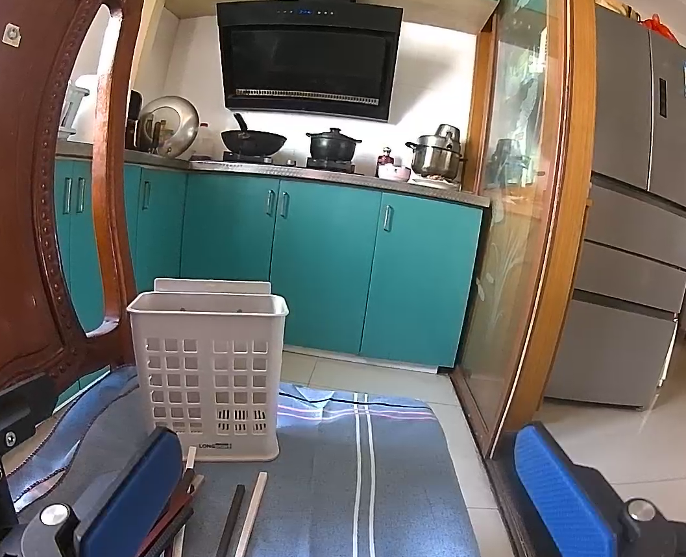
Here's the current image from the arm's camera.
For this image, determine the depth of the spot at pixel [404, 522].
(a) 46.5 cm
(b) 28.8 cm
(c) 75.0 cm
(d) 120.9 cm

(b) 28.8 cm

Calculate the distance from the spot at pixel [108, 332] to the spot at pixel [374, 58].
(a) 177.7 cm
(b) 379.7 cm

(a) 177.7 cm

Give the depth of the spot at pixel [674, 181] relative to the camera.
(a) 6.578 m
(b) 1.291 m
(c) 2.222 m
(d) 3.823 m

(b) 1.291 m

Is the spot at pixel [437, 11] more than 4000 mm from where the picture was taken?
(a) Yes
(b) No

(b) No

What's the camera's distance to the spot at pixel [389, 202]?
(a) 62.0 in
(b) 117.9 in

(a) 62.0 in

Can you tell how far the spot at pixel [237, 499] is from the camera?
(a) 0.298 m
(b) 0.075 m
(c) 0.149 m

(a) 0.298 m

